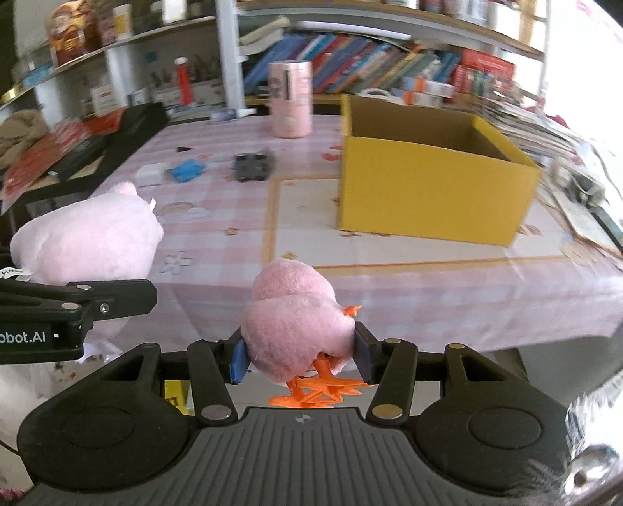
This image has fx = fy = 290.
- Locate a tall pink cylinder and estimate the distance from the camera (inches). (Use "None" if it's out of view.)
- x=291, y=99, 20.0 inches
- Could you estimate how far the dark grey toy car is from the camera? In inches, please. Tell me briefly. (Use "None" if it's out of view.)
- Somewhere near 16.5 inches.
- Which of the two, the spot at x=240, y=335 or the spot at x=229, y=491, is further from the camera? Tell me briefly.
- Farther: the spot at x=240, y=335
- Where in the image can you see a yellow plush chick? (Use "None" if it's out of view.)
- None
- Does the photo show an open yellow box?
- Yes
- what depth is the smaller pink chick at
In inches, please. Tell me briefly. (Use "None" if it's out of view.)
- About 4.4 inches.
